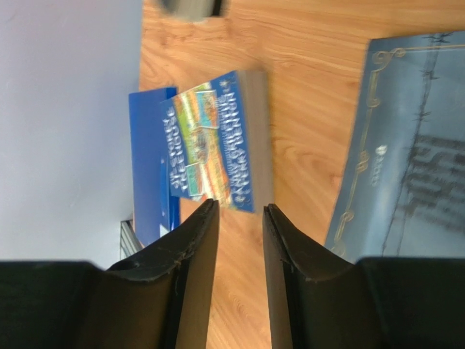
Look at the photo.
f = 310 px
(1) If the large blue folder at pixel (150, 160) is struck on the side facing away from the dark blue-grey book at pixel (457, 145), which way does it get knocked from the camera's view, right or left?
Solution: right
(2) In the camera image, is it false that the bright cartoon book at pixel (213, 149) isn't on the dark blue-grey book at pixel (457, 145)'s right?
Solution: no
